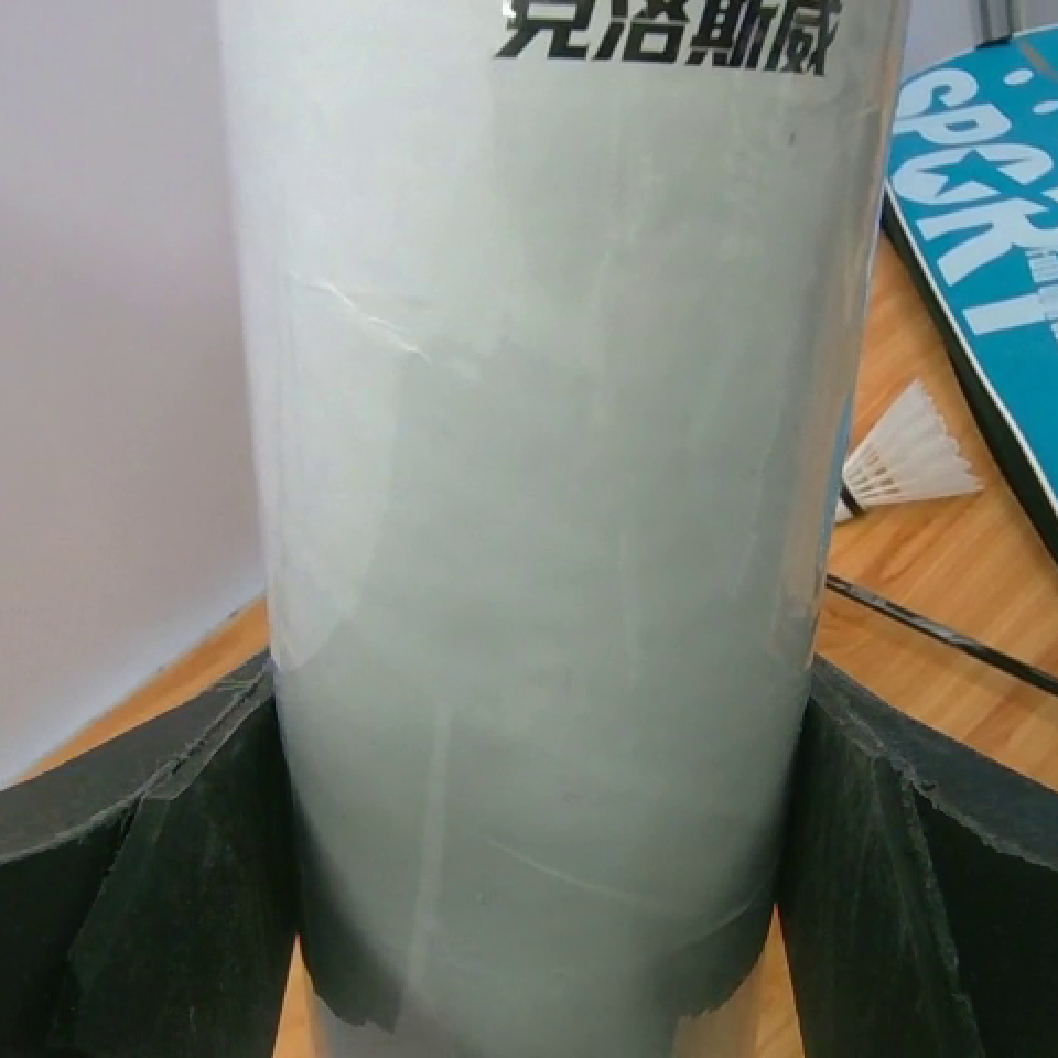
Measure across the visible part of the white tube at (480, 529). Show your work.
Real size ≈ 6.0 cm
Opposite edges: (265, 529), (827, 529)
Size in the image = 827 − 265 = 562 px
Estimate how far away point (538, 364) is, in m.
0.082
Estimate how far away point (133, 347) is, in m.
0.597
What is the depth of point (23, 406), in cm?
57.5
